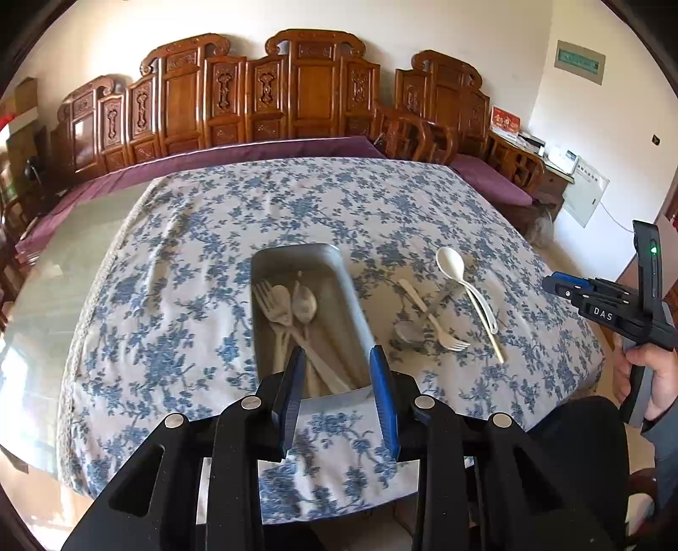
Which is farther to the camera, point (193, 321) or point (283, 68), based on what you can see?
point (283, 68)

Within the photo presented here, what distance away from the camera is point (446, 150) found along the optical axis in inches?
34.17

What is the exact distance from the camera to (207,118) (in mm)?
1011

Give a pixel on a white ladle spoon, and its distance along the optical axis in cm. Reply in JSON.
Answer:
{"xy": [450, 262], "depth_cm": 42.6}

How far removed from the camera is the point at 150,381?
247mm

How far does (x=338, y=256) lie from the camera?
0.355 metres

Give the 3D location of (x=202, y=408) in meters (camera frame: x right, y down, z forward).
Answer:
(-0.153, 0.135, 0.241)

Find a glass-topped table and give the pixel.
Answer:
(64, 262)

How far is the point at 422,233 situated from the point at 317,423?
40.8 cm

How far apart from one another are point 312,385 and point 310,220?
1.032 feet

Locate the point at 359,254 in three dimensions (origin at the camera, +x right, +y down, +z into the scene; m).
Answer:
(0.035, -0.057, 0.436)

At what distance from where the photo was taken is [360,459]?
22.8 cm

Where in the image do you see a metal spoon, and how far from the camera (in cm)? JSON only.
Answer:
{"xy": [409, 330], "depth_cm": 33.9}

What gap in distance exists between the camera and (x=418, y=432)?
0.240 ft

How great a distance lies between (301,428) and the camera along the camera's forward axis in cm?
24.6

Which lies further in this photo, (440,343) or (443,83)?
(443,83)

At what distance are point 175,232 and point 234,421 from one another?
48.5 cm

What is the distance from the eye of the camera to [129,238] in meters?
0.417

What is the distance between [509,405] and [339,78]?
150.1 centimetres

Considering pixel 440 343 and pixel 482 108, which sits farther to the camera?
pixel 482 108

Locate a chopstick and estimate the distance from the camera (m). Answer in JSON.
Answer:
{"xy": [495, 345], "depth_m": 0.330}

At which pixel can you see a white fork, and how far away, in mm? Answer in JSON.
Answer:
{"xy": [432, 318], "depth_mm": 354}

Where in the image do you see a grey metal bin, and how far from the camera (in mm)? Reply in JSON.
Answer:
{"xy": [356, 309], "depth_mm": 309}
